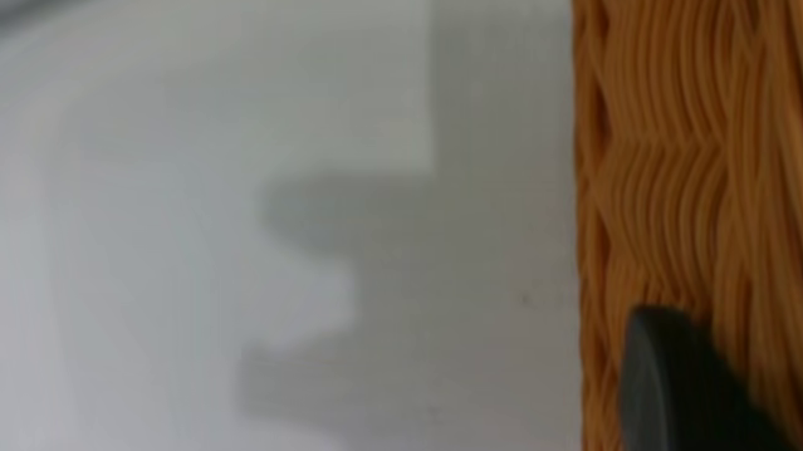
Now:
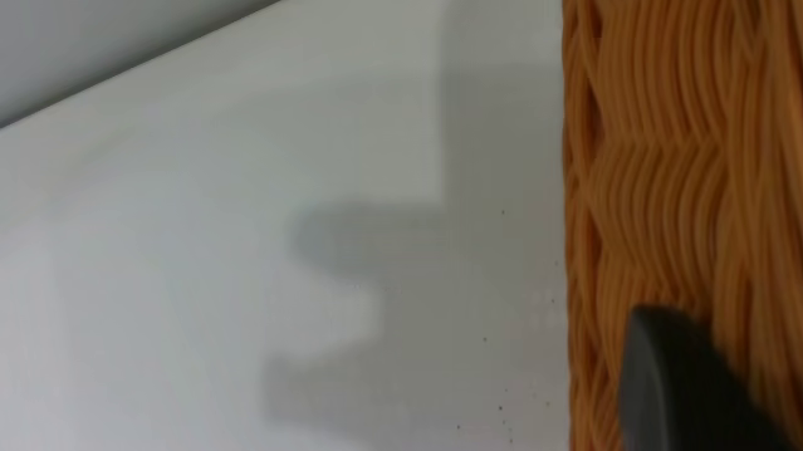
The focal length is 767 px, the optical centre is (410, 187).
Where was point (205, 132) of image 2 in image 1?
[111, 94]
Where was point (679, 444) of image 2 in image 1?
on the gripper
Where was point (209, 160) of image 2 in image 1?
[115, 124]
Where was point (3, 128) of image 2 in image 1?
out of view
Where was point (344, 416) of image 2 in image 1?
[259, 407]
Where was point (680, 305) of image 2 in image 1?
on the gripper
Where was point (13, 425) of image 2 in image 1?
out of view
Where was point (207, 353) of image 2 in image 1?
[109, 337]
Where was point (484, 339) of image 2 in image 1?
[413, 326]
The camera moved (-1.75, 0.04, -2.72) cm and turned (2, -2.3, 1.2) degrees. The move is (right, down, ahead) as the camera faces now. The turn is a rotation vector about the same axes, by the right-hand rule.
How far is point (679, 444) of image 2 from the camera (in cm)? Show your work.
In image 1: it moves with the camera, so can't triangulate
Depth ≈ 8.8 cm
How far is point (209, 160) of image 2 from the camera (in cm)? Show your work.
In image 1: (115, 124)
Lens distortion: small
Without the rotation = (115, 124) rotated by (-2, 2.3, -1.2) degrees = (149, 157)
Shift in x = 149 - 209 = -60 px
Pixels from centre = 149 - 410 = -261 px
Depth = (focal length · move right - pixels from centre · move ahead) / shift = (767 · (-1.75) - (-261) · (-2.72)) / (-60) = (-1342.25 - 709.92) / (-60) = -2052.17 / (-60) = 34.2 cm
